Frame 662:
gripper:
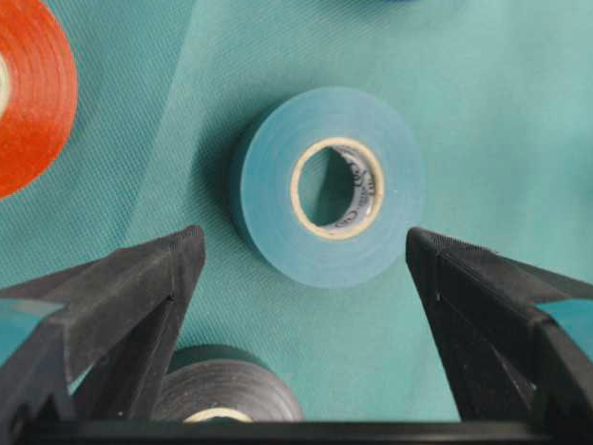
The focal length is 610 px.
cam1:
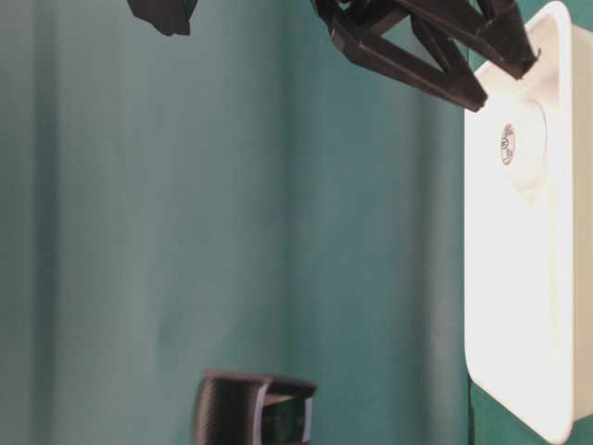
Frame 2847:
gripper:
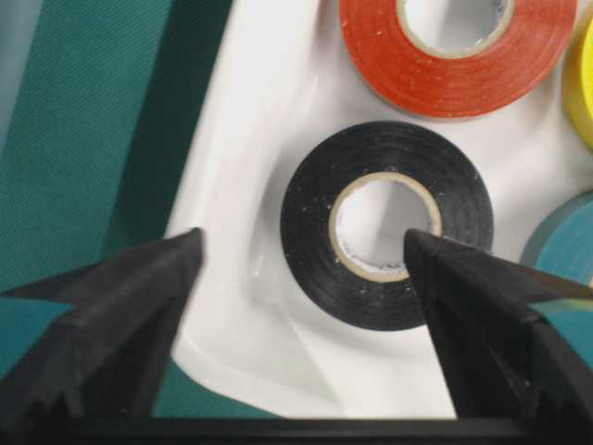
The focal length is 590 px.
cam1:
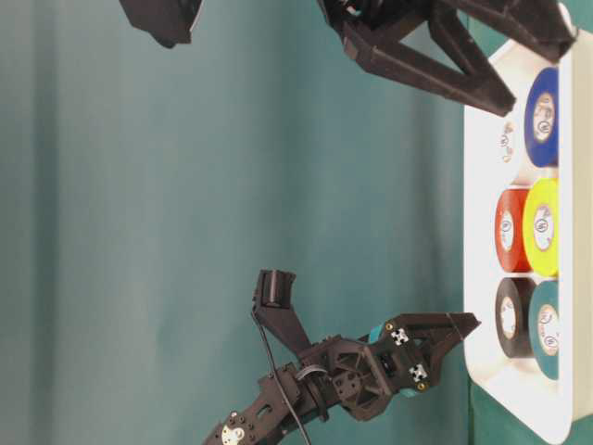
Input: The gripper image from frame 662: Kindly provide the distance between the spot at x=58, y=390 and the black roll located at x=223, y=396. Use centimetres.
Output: Approximately 11.9 centimeters
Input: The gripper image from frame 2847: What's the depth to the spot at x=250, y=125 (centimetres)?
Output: Approximately 19.7 centimeters
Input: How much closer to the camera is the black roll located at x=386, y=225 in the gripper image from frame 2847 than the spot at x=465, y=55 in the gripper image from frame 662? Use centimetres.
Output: 4.1 centimeters
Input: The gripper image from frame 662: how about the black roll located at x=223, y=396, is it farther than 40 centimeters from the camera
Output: No
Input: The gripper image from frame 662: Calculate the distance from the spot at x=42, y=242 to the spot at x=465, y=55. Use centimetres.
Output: Approximately 18.2 centimeters
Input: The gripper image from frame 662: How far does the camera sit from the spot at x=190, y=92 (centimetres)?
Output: Approximately 21.4 centimeters
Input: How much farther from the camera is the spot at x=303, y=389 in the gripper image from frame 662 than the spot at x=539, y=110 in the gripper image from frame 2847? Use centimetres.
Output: 3.4 centimeters
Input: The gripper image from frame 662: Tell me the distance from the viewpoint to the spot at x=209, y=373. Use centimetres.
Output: Approximately 20.4 centimeters
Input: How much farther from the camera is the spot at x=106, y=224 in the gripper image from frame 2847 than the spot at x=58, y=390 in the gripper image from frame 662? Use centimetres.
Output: 13.8 centimeters
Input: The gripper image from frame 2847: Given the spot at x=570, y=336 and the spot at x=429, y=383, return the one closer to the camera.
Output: The spot at x=570, y=336
